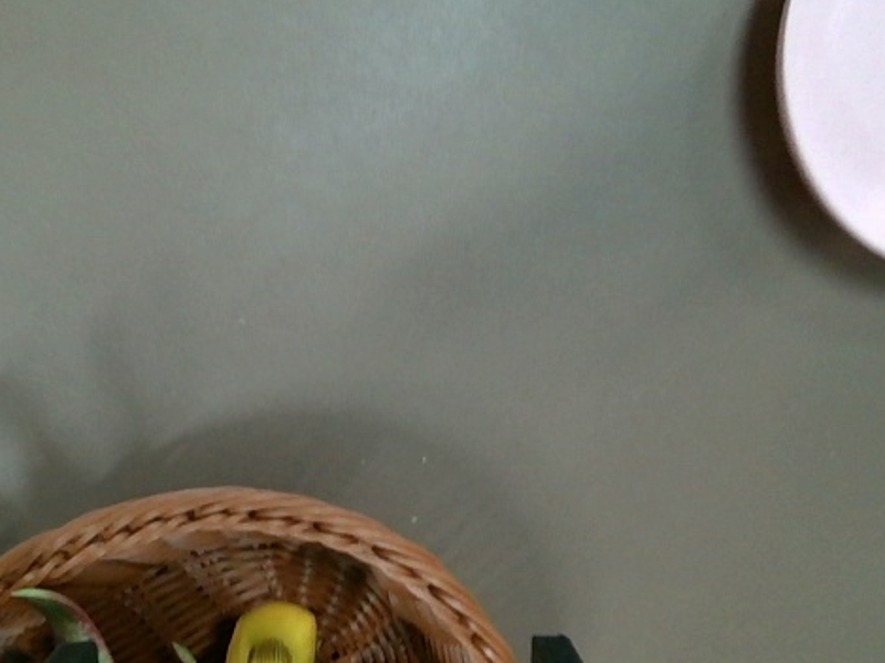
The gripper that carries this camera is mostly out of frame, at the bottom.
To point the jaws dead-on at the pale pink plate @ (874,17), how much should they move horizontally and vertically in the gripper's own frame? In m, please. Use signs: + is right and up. 0.246, 0.207
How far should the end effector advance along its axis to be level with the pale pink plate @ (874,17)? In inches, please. 7.5
